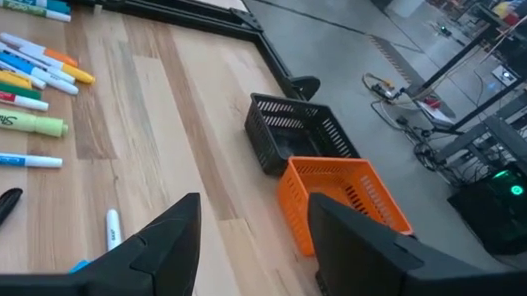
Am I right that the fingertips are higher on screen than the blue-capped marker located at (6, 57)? no
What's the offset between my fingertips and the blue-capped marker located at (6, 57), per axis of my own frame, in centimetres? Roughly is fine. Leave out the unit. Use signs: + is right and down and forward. -25, -2, 27
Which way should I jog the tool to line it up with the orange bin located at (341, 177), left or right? right
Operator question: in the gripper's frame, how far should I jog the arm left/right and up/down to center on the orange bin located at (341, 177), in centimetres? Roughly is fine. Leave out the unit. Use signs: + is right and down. 16, 15
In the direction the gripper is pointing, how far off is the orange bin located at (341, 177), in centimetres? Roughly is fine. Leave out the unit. 32
